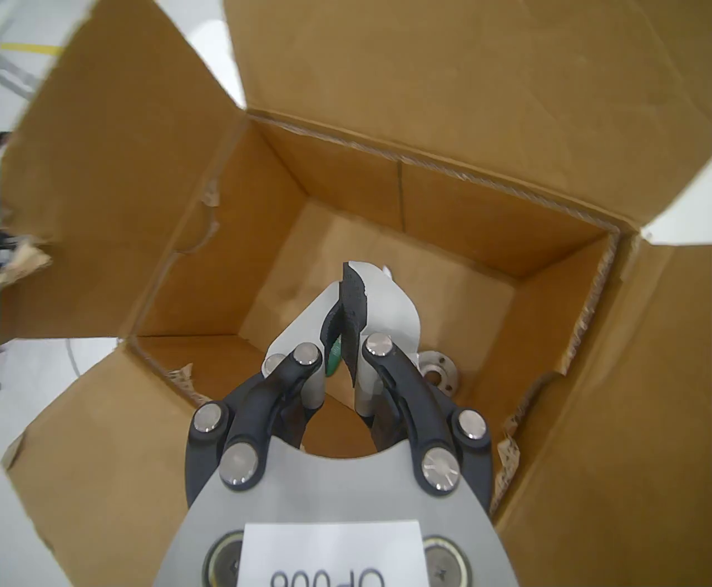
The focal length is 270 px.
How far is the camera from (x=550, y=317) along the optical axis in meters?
0.178

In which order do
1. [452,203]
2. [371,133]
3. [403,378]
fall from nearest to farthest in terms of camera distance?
[403,378] → [371,133] → [452,203]

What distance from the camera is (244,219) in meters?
0.289

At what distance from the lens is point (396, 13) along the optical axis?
0.382 feet

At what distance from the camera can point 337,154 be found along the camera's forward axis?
22.2 cm

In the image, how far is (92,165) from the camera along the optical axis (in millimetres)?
157

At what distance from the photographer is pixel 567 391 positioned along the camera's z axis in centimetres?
13.6

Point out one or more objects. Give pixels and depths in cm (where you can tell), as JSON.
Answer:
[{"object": "metal flange", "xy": [439, 373], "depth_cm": 28.4}, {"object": "green wrench", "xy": [334, 358]}]

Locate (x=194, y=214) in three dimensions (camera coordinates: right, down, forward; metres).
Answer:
(-0.133, -0.065, 0.236)

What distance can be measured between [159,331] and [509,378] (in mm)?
311

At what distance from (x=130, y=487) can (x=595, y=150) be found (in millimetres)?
340

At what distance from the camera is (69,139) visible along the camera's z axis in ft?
0.463

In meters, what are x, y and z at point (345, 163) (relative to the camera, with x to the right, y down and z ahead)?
(0.001, -0.110, 0.234)

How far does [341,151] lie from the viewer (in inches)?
8.51

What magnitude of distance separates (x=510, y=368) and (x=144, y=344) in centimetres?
30.9

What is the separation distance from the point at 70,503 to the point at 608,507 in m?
0.298

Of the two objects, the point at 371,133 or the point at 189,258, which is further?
the point at 189,258

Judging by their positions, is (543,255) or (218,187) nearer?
(543,255)
